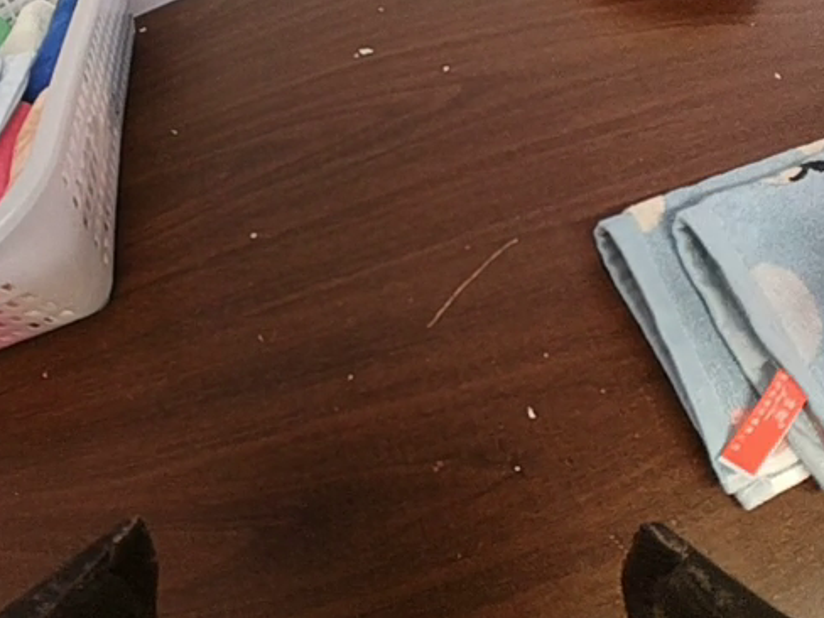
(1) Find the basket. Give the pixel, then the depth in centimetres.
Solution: [14, 254], 18.7 cm
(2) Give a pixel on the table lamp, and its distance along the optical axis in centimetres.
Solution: Table lamp not visible
